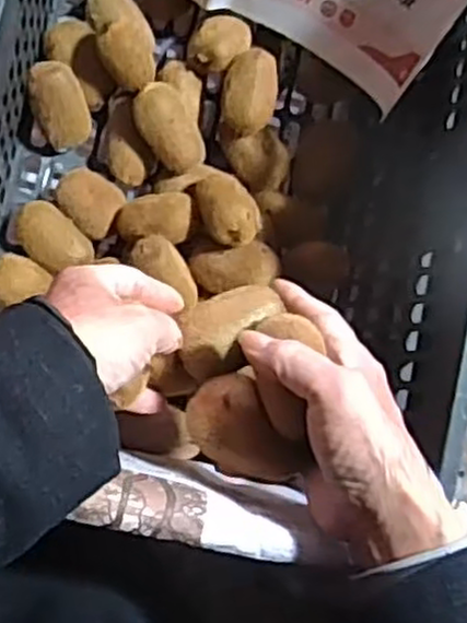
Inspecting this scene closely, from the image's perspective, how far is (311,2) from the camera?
66.3cm

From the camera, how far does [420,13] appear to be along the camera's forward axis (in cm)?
62.6

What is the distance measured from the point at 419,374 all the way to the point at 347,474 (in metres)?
0.159

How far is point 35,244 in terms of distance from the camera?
0.653 metres

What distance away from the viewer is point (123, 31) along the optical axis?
63.2 cm

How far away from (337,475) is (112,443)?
0.117 m

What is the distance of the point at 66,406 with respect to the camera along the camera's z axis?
1.209ft

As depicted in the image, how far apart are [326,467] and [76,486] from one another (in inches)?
5.13

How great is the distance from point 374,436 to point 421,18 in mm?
366

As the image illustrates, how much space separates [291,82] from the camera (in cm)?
74.9

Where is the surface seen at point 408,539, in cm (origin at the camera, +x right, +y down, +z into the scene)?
(8.4, 11.2, 41.4)

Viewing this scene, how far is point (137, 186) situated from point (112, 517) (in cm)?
33.8

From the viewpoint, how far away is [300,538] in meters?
0.461

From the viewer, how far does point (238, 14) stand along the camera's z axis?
68.9 cm

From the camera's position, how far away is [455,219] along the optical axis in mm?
545

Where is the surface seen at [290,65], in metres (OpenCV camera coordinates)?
(0.051, -0.230, 0.745)

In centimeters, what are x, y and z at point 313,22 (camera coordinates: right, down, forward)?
(6.5, -24.3, 67.2)
